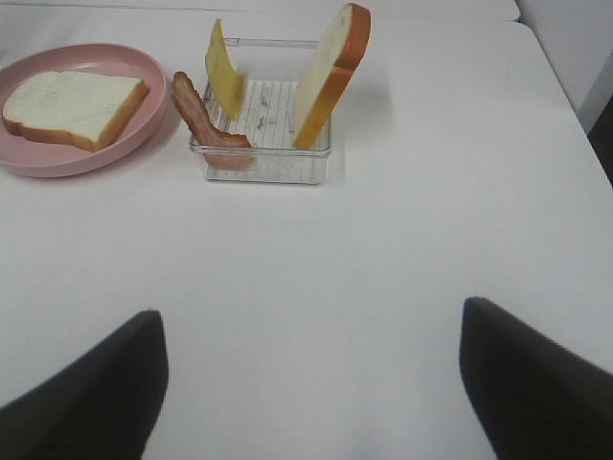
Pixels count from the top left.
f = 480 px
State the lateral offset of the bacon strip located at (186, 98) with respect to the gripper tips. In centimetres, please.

left by 10.2

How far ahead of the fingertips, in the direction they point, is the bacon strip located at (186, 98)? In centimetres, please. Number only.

34.7

